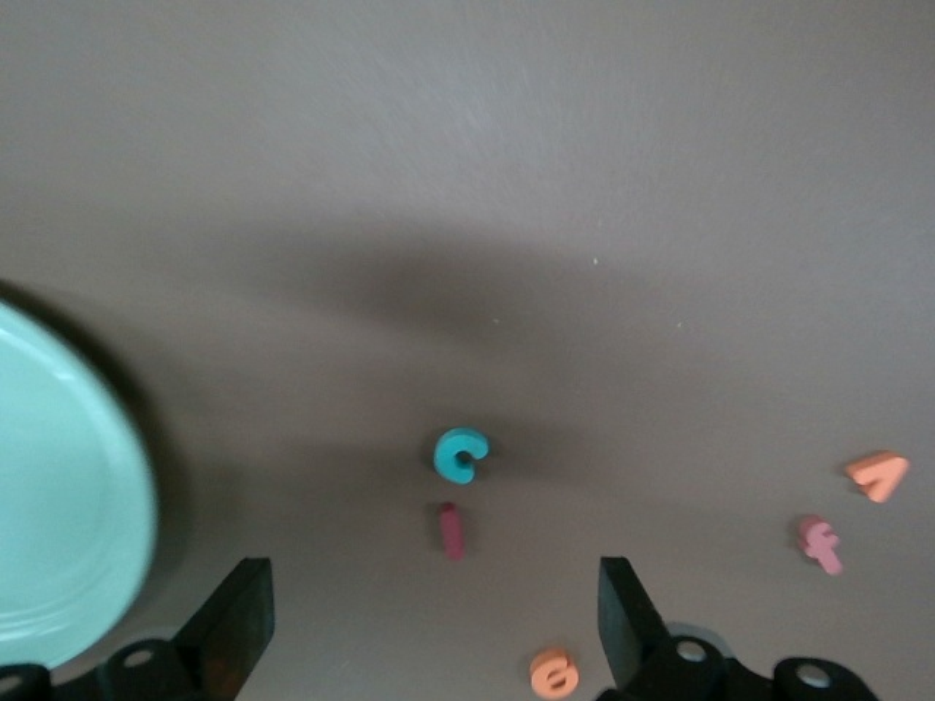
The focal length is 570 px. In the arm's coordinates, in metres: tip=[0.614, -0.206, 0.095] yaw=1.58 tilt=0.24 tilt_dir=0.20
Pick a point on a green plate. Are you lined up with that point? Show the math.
Green plate: pixel (60, 513)
Spot straight below the gripper: (438, 423)
Offset right in the image ~ -0.172 m
Offset up in the image ~ -0.033 m
Image right, in the arm's axes = (cos(yaw), sin(yaw)) = (cos(1.58), sin(1.58)) = (-0.009, 1.000)
Image up, in the arm's axes = (-sin(yaw), cos(yaw)) = (-1.000, -0.009)
Move = offset right * image right + offset up * image up = -0.172 * (-0.009, 1.000) + (-0.033) * (-1.000, -0.009) = (0.035, -0.172) m
Target = tip + move = (0.614, -0.206) + (0.035, -0.172) = (0.649, -0.378) m
Distance to move = sqrt(0.035**2 + (-0.172)**2) = 0.176 m
Lined up (within 0.02 m)? 0.176 >= 0.02, so no
